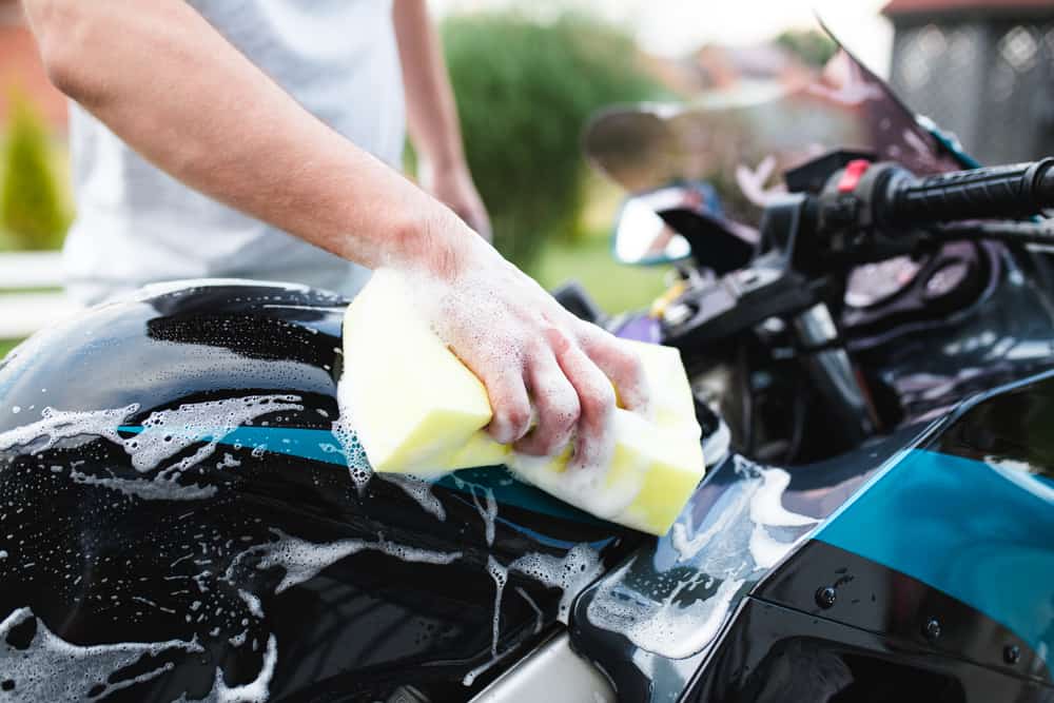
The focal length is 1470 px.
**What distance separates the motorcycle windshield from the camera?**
The motorcycle windshield has a depth from the camera of 1454 mm.

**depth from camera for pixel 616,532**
Pixel 616,532 lies at roughly 1039 mm from the camera.

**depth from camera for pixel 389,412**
Seen from the camera, pixel 389,412 lies at a depth of 930 mm.

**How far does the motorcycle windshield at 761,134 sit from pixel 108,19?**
The motorcycle windshield at 761,134 lies at a distance from pixel 108,19 of about 684 mm.

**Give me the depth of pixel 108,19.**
The depth of pixel 108,19 is 1007 mm.

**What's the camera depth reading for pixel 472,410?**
The distance from the camera to pixel 472,410 is 918 mm.

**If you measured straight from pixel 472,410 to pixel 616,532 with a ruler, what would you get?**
The segment joining pixel 472,410 and pixel 616,532 has a length of 179 mm.

